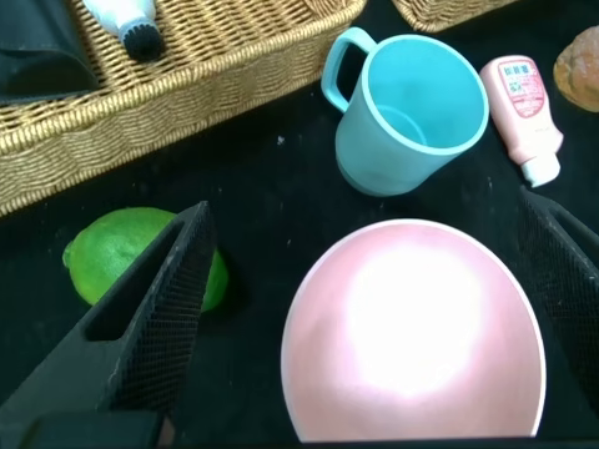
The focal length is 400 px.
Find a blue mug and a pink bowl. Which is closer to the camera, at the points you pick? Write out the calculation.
Blue mug: pixel (414, 120), depth ≈ 30.6 cm
Pink bowl: pixel (414, 363), depth ≈ 27.4 cm
Comparison: 27.4 < 30.6
Closer to the camera: pink bowl
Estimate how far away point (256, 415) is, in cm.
25.0
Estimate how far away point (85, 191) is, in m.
0.263
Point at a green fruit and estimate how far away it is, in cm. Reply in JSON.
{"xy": [109, 243], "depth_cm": 20.2}
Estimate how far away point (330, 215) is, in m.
0.300
